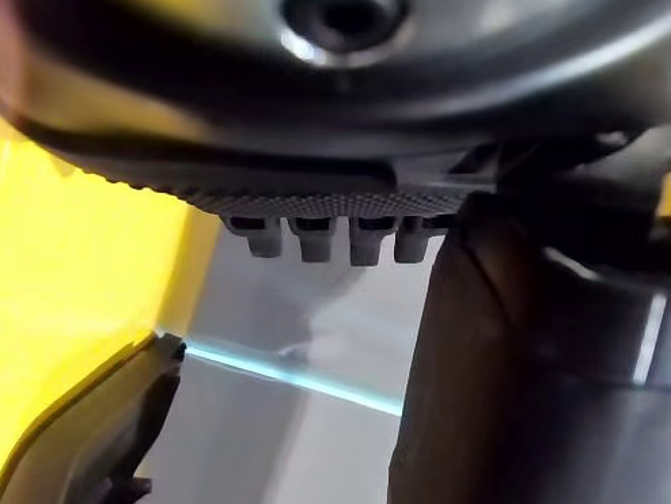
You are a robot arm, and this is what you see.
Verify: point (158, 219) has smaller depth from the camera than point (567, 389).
No

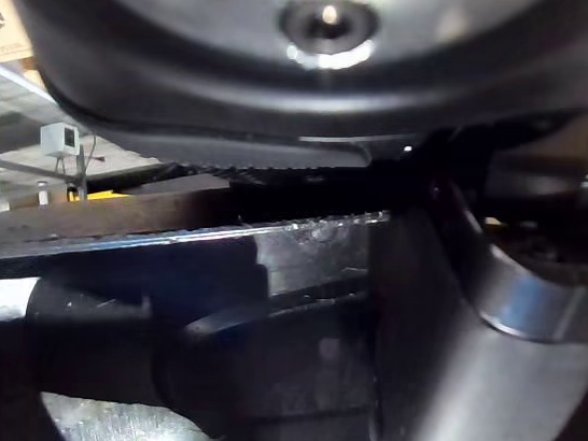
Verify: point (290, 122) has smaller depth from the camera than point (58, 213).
Yes

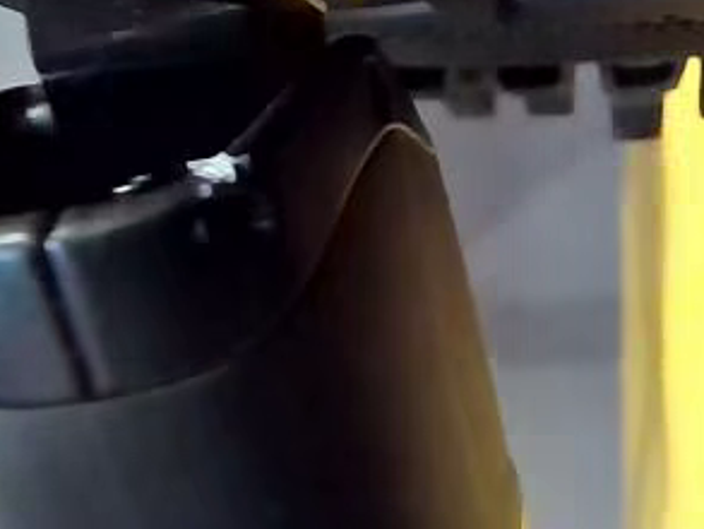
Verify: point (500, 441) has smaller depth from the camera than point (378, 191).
No

